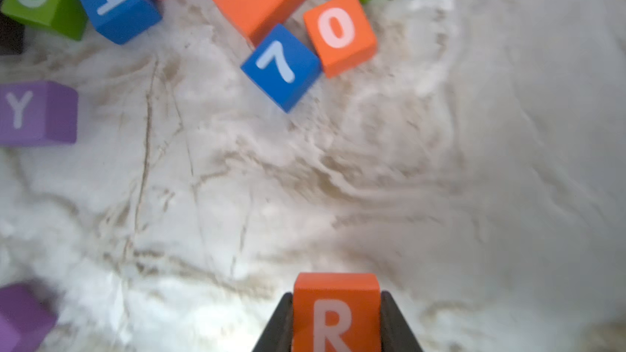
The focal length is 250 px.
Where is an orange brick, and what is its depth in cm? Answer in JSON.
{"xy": [338, 26], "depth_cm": 12.5}
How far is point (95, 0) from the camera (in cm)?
12.8
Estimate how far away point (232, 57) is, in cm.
14.0
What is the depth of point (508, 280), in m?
0.13
